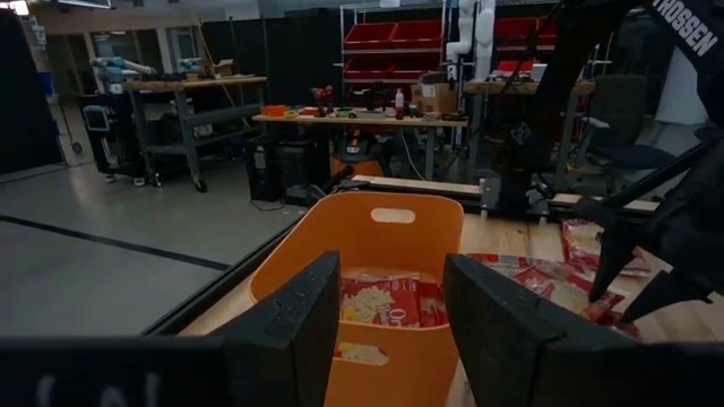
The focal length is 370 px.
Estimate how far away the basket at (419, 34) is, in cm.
347.6
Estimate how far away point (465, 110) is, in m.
2.601
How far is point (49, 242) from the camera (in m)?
2.406
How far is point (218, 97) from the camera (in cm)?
372.8
